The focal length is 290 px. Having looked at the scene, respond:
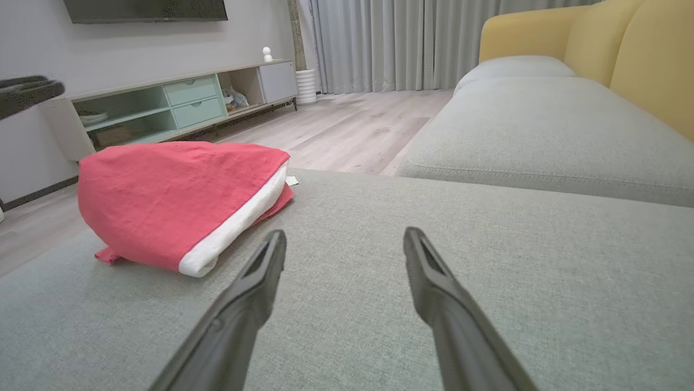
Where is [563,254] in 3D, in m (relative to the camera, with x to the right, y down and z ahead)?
(0.176, 0.048, 0.236)

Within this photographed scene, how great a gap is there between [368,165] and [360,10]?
9.056 ft

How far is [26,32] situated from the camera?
1.486 meters

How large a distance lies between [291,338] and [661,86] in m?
1.129

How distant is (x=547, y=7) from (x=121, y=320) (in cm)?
376.2

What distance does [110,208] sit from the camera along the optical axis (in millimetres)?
272

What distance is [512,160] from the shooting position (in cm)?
53.0

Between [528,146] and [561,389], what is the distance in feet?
1.625

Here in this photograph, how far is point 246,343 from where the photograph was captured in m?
0.073

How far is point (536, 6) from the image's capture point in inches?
110.60

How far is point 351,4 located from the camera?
11.399ft

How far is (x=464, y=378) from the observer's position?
0.194 feet

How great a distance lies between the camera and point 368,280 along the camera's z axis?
0.234 meters

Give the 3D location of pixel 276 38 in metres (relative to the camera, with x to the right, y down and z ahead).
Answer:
(-0.744, -1.658, 3.174)

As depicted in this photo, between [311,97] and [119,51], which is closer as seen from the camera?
[119,51]

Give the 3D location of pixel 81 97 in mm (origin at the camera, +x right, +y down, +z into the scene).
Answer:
(-1407, -520, 1508)

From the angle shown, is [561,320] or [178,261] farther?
[178,261]

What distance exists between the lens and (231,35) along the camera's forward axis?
105.25 inches

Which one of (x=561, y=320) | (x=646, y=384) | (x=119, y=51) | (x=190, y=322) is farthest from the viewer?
(x=119, y=51)

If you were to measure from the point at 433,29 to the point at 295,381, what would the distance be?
373.6cm

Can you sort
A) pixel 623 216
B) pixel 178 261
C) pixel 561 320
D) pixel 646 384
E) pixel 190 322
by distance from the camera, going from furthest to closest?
pixel 623 216
pixel 178 261
pixel 190 322
pixel 561 320
pixel 646 384

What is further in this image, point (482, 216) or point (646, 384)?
point (482, 216)

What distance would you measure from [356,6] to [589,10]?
244.2cm
